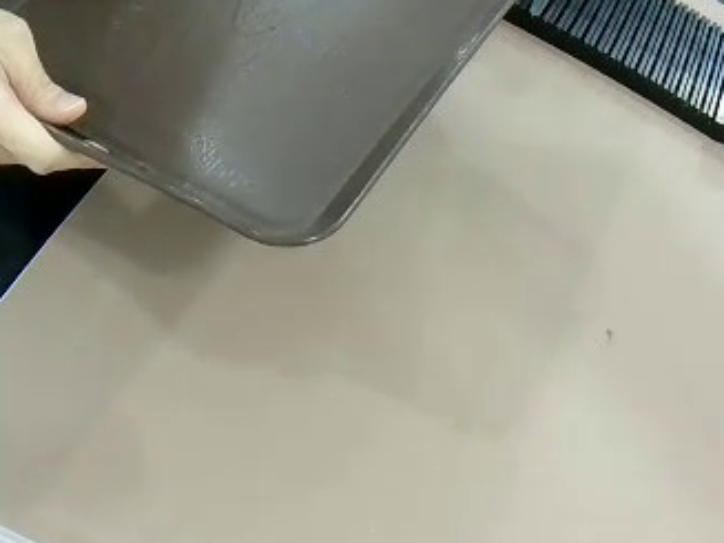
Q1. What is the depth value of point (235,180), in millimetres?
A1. 423 mm or so.

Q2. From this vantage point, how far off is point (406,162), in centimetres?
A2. It's 66.2 cm away.

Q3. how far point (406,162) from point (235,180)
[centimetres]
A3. roughly 26.4 cm

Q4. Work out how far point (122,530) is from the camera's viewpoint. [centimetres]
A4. Roughly 46.2 cm.

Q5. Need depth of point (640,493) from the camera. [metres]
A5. Close to 0.548 m.

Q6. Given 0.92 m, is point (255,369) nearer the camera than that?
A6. Yes

